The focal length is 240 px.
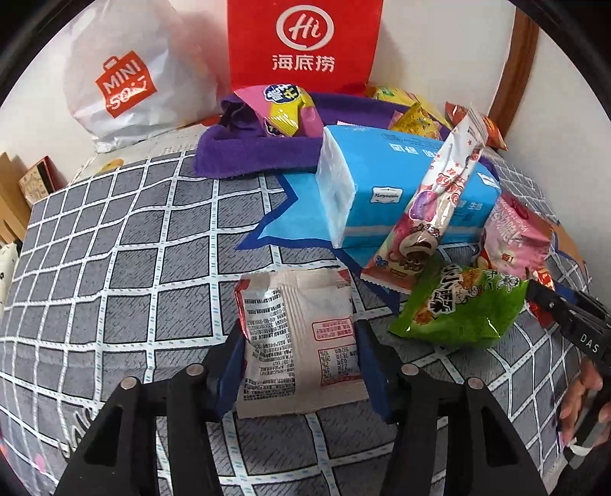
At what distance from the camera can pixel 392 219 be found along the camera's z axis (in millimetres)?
136

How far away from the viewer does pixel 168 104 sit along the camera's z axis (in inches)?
9.61

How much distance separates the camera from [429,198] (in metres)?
0.10

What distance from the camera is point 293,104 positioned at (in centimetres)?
19.2

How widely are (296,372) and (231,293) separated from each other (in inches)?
2.43

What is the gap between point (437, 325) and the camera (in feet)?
0.36

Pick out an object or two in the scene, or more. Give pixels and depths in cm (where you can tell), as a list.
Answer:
- long pink bar packet (431, 213): 10.8 cm
- green packet (462, 305): 10.4 cm
- grey checked cloth (114, 244): 14.8 cm
- blue tissue pack (397, 190): 11.8 cm
- white snack packet (301, 332): 10.2 cm
- white Miniso bag (122, 79)

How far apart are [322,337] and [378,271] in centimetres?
6.2

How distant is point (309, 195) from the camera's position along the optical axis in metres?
0.19

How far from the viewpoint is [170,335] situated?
0.12 metres

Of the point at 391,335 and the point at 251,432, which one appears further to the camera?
the point at 391,335

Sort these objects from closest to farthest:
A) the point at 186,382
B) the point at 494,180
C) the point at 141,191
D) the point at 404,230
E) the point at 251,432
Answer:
1. the point at 186,382
2. the point at 251,432
3. the point at 404,230
4. the point at 494,180
5. the point at 141,191

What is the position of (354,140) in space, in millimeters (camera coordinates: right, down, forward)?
(36, -84, 139)

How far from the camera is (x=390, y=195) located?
0.12 meters

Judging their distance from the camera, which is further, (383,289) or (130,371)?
(383,289)

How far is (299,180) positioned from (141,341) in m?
0.17

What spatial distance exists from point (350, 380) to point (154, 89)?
396 mm

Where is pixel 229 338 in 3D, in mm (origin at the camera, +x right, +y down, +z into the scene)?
(-31, 32, 96)
